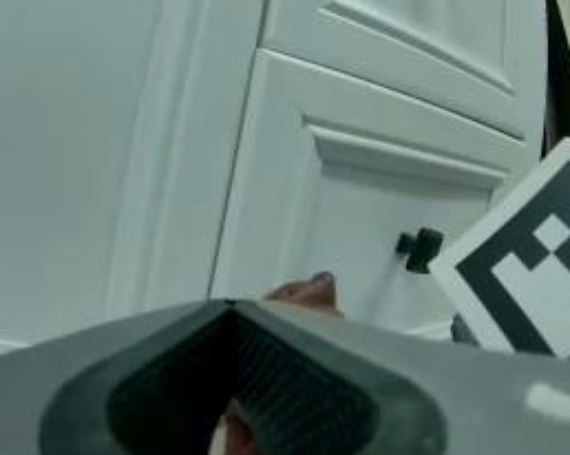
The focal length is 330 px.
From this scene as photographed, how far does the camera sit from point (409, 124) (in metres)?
0.211

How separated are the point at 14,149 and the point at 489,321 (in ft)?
0.633

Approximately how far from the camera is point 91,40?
0.117 metres

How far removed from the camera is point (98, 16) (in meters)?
0.115

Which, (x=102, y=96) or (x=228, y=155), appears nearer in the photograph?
(x=102, y=96)

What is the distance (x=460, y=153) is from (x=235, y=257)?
0.622 feet

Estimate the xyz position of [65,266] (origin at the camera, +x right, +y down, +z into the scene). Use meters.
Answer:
(-0.103, 0.024, 0.142)

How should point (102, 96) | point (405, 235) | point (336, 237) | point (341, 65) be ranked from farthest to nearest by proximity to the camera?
point (405, 235)
point (336, 237)
point (341, 65)
point (102, 96)

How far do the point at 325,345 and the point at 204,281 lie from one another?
3.91 inches

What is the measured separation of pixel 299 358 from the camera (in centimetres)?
8.8

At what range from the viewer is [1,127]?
11.0 cm

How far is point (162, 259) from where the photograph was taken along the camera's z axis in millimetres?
160

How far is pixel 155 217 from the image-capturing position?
15.2cm

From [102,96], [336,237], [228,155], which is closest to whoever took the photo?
[102,96]

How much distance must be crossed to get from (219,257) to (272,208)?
0.038 metres

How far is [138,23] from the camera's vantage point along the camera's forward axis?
124 mm

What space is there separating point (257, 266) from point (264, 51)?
114 mm

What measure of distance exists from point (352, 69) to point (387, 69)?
29mm

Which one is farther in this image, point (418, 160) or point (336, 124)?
point (418, 160)

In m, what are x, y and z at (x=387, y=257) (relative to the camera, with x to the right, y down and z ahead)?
(0.072, 0.022, 0.241)

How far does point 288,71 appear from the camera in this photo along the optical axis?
159mm

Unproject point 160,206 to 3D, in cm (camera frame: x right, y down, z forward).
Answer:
(-5.9, -0.8, 15.1)

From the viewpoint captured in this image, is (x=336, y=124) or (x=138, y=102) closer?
(x=138, y=102)
